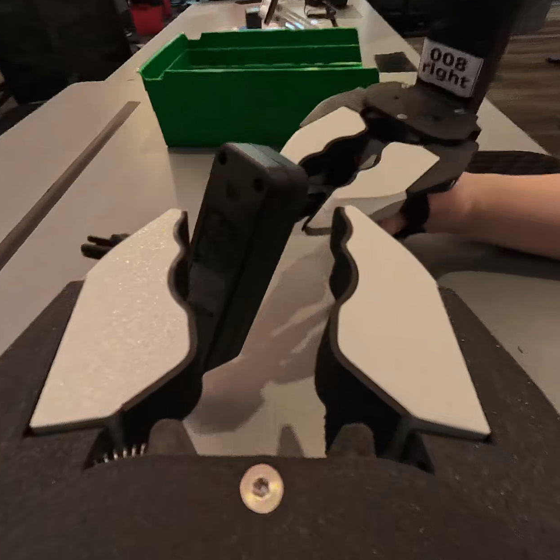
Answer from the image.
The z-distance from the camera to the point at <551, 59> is 2.734 metres.
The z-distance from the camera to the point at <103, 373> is 0.070 metres.
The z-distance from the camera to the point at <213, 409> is 0.233 metres.
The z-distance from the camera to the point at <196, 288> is 0.170 metres.
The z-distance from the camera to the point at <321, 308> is 0.285 metres.
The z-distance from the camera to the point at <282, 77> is 0.386 metres.
